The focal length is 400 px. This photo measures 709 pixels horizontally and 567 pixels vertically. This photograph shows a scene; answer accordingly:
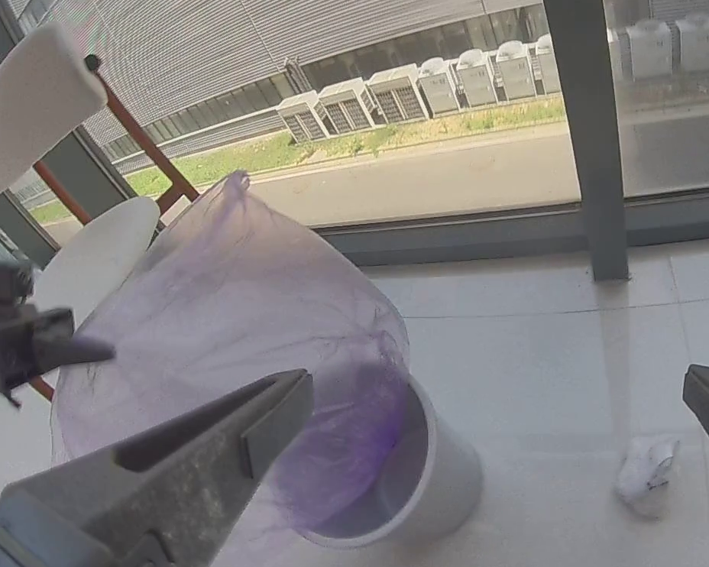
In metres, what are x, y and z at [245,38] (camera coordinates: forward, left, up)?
(0.692, 0.236, 0.442)

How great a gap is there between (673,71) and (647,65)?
48 mm

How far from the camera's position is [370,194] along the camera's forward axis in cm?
91.7

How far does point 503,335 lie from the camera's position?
27.72 inches

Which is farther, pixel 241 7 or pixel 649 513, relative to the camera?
pixel 241 7

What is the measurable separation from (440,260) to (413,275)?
0.07 metres

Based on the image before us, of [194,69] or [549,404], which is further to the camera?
[194,69]

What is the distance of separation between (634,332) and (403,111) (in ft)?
1.89

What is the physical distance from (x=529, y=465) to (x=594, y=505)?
4.42 inches

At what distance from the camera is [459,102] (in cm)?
63.3

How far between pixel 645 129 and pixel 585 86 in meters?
0.28

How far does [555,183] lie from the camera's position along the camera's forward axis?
0.69m

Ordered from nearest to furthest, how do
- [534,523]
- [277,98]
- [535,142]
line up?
[534,523] < [535,142] < [277,98]

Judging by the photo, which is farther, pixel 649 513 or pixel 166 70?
pixel 166 70

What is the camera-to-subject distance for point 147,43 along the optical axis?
0.80 metres

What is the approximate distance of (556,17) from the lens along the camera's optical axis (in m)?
0.32

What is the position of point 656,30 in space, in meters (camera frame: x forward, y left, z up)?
(0.386, -0.426, 0.362)

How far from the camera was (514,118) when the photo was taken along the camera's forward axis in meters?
0.61

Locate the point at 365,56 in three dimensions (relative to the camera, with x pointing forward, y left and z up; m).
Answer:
(0.631, 0.000, 0.384)

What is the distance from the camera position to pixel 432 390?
72.7 cm

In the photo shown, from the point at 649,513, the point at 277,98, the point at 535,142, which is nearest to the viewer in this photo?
the point at 649,513

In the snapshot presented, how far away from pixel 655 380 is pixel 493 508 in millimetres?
315

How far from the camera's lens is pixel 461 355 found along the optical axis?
2.394 ft
